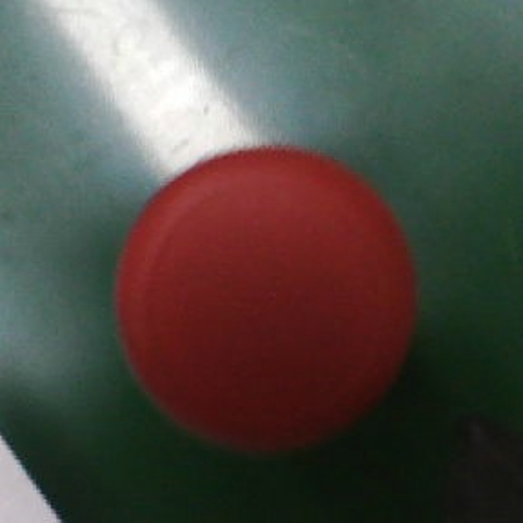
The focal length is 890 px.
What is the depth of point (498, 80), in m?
0.179
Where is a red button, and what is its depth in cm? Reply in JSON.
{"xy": [266, 286], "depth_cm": 11.4}
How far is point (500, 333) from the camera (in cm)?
18.1
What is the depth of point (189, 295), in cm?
11.5
